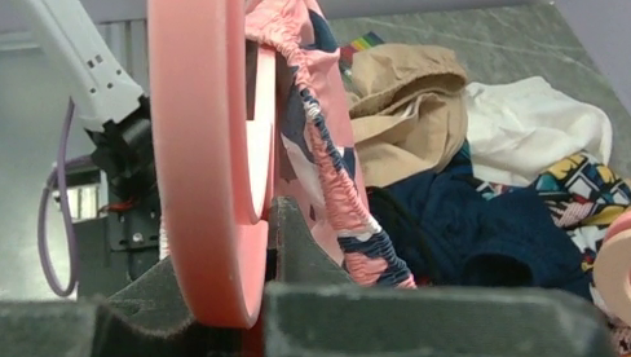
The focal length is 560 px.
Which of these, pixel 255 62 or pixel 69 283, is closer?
pixel 255 62

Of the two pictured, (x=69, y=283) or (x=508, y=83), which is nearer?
(x=69, y=283)

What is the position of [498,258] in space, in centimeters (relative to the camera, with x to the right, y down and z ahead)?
(17.9, 7.7, 56.9)

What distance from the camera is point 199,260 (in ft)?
0.21

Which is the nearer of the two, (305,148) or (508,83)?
(305,148)

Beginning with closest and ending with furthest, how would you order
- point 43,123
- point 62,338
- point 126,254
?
point 62,338 < point 126,254 < point 43,123

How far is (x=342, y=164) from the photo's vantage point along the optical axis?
0.21 meters

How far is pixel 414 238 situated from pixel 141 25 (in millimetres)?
546

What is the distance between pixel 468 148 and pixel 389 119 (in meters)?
0.12

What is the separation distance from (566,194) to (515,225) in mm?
163

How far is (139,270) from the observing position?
2.147 ft

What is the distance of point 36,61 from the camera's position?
0.80m

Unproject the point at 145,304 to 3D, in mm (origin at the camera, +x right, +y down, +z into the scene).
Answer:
(-23, 17, 76)

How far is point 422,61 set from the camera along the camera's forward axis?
758 mm

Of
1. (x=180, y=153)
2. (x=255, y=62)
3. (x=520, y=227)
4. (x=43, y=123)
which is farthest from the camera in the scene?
(x=43, y=123)

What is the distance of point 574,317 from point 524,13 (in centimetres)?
106.7

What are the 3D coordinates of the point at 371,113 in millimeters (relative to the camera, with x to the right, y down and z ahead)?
(70, -83, 708)

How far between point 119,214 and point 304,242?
2.050 ft

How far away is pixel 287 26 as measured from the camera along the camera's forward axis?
21.5 cm

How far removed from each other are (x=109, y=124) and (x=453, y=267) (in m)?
0.39

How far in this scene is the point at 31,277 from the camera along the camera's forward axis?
24.98 inches

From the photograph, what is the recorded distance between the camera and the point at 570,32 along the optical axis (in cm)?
98.0

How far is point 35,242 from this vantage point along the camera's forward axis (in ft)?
2.15
